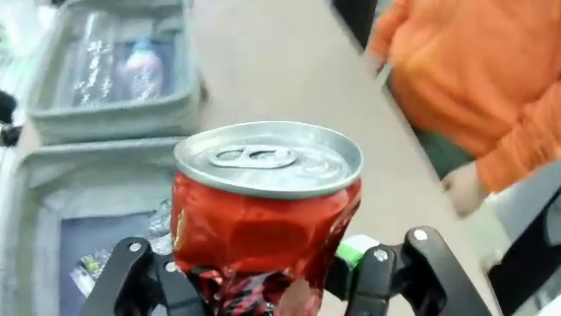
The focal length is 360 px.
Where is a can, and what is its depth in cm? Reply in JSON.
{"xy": [267, 191], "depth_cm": 10.0}
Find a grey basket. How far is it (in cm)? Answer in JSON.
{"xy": [166, 115], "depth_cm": 39.6}
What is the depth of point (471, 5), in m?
0.461
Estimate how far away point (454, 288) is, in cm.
8.7
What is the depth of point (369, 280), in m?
0.095
